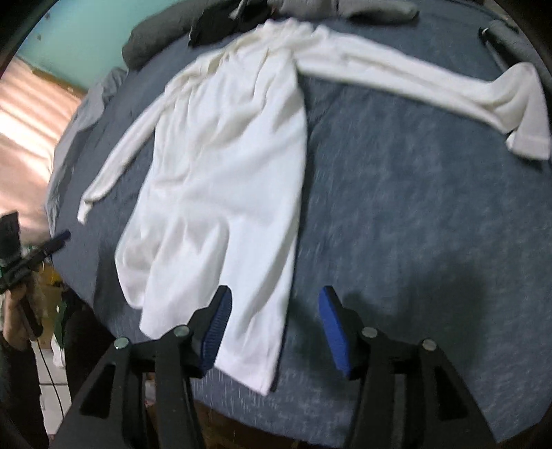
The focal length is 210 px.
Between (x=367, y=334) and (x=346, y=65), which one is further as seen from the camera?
(x=346, y=65)

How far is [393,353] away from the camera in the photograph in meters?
0.065

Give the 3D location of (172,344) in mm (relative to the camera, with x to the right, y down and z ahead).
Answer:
(-40, 42, 68)

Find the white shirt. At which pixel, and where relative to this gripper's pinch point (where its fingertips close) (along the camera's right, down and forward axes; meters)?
(224, 155), offset (-0.069, -0.142, 0.130)

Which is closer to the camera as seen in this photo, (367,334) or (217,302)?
(367,334)

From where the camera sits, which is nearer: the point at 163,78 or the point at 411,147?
the point at 411,147

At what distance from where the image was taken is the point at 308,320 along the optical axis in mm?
176

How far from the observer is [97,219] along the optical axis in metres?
0.429

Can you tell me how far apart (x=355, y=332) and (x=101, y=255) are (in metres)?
0.537

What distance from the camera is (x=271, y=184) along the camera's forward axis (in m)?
0.218

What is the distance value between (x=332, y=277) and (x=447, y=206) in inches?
5.09

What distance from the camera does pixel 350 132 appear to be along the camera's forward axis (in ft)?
0.659

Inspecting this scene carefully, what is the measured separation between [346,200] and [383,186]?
0.128ft

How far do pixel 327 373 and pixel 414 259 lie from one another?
0.125 metres

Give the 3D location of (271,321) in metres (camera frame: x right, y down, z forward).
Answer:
(-0.005, 0.078, 0.184)

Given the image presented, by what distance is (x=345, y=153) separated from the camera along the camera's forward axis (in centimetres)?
19.8

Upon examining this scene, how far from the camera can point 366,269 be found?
169 mm

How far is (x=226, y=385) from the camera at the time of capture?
0.643 ft
